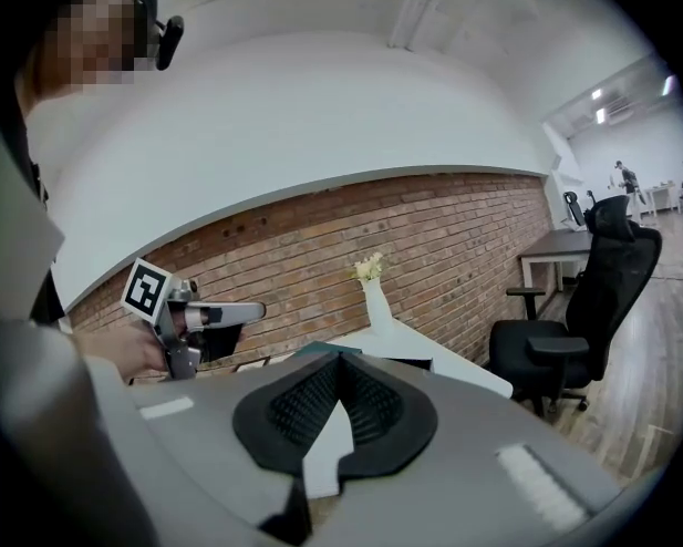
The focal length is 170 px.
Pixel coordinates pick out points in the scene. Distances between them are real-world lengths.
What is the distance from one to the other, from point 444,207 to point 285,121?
96.8 cm

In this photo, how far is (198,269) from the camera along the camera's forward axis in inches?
26.32

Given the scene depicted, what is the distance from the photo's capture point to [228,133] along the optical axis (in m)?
0.548

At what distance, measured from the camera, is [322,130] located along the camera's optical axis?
2.009ft

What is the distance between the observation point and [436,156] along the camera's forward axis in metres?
0.695

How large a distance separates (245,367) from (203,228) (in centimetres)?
67.3

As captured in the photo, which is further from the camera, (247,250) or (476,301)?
(476,301)

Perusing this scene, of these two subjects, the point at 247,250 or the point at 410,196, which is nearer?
the point at 247,250

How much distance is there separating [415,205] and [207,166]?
104.1 cm

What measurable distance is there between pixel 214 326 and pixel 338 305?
0.608 meters

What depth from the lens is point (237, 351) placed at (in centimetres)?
69.3

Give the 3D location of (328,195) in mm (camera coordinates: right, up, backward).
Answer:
(-65, 377, -759)

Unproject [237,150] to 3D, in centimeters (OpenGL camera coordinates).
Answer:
(-45.8, 53.8, -55.9)

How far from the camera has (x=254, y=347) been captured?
2.315 feet

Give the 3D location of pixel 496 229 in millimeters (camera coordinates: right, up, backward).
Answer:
(1132, 315, -933)

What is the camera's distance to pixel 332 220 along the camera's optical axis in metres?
0.763

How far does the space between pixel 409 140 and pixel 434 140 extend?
18.2cm

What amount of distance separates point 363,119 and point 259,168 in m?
0.560

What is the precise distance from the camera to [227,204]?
0.560 metres

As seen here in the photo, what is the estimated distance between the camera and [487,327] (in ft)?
2.988

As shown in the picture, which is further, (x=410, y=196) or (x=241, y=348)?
(x=410, y=196)
